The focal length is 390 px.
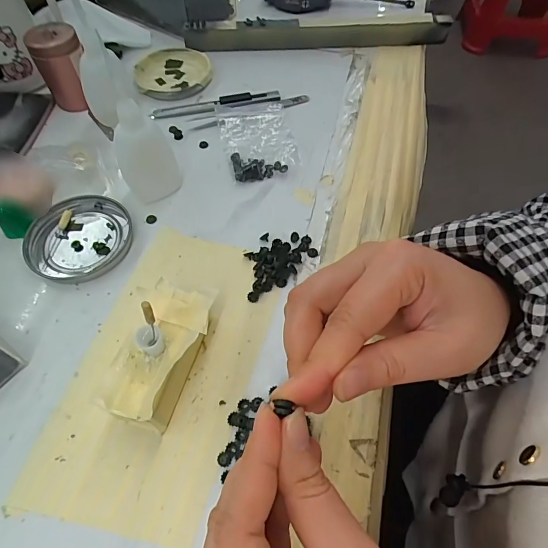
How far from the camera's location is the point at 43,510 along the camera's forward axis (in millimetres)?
212

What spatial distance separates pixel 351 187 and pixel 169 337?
0.195 metres

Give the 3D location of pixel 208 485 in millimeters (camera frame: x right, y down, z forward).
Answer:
(-37, 119, 216)

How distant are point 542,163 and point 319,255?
5.337 ft

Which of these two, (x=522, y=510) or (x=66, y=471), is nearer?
(x=522, y=510)

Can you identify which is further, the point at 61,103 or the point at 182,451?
the point at 61,103

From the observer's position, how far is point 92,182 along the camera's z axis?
0.339m

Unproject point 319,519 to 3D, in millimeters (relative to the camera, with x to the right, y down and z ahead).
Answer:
(16, 86, 135)

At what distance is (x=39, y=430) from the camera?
0.235 meters

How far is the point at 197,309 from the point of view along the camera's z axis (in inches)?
9.34

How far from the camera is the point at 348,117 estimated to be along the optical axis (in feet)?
1.256

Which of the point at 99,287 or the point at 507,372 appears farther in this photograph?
the point at 99,287

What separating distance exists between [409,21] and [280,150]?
0.799 ft

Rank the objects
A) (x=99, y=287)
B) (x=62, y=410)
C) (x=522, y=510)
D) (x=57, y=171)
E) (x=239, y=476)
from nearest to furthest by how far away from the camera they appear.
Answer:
(x=239, y=476) < (x=522, y=510) < (x=62, y=410) < (x=99, y=287) < (x=57, y=171)

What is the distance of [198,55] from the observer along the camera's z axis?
427 millimetres

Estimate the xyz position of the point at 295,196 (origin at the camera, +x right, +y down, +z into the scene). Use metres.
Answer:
(0.018, -0.066, 0.327)

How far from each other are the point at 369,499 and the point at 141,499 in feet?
0.413

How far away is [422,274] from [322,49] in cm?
37.9

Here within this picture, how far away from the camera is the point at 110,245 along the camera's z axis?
0.999ft

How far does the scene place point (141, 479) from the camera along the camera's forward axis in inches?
8.64

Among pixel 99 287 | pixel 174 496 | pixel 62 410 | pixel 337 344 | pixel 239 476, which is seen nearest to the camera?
pixel 239 476

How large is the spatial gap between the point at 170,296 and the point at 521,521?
216 millimetres

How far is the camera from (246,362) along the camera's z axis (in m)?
0.254
